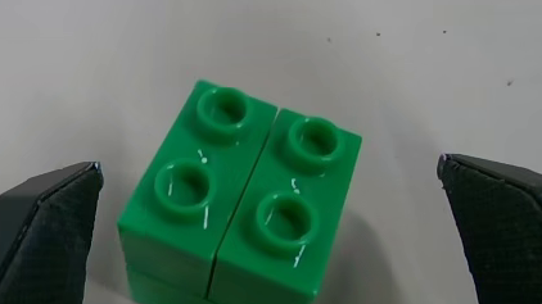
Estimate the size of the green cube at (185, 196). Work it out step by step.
Actual span: about 3.6 cm
Edge pixels: (154, 277), (228, 89)
Span in the image = sqrt((228 - 154)^2 + (277 - 89)^2) = 202 px
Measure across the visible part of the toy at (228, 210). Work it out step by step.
Actual span: about 3.2 cm
Edge pixels: (146, 174), (329, 254)
Span in the image = sqrt((329 - 146)^2 + (254 - 174)^2) = 200 px
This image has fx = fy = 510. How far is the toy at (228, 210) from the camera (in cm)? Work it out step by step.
Distance = focal length * actual span / span in the image = 510 * 3.2 / 200 = 8.2 cm
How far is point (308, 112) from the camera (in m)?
0.14
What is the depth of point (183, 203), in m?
0.08
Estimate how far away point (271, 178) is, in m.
0.09
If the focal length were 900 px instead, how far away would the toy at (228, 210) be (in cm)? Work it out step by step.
Distance = focal length * actual span / span in the image = 900 * 3.2 / 200 = 14.4 cm
